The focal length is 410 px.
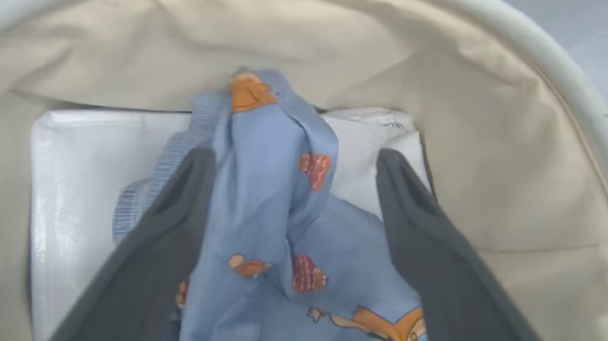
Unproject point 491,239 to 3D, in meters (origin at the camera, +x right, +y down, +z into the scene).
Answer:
(0.101, 0.037, 0.229)

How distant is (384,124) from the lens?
283mm

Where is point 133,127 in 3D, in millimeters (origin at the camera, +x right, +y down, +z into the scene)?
(-106, -27, 257)

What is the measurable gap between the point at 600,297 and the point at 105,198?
0.849 ft

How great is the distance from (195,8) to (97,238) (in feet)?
0.48

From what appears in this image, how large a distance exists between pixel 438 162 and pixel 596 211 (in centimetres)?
9.6

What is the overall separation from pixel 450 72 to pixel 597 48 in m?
0.43

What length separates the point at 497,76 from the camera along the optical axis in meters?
0.18

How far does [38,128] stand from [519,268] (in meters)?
0.27

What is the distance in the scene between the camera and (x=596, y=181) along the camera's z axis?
17.5cm

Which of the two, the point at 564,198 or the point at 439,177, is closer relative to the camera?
the point at 564,198

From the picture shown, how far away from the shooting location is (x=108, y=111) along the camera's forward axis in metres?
0.25

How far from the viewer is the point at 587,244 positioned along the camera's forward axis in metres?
0.19

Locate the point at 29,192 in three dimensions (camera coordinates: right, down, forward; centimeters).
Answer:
(-15.0, 1.2, 22.8)

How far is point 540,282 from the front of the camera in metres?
0.20

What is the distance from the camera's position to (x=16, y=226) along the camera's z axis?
0.22 m

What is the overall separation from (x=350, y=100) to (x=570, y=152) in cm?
13.3

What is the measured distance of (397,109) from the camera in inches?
10.75

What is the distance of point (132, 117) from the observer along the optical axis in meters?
0.25
